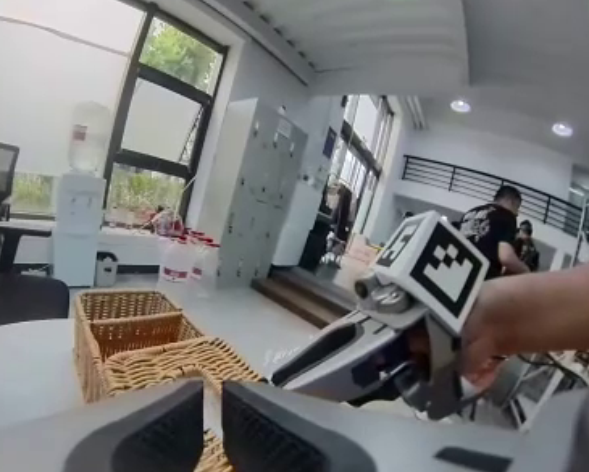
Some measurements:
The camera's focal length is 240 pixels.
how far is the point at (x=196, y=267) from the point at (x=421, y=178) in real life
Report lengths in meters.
Roughly 7.26 m.
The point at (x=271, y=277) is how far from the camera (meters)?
Roughly 2.98 m.
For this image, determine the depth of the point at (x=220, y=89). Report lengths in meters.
Roughly 2.40 m.
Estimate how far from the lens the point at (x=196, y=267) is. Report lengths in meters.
Roughly 1.95 m.
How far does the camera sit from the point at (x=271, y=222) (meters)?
Roughly 2.73 m.
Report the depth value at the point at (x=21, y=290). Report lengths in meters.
Roughly 0.44 m.
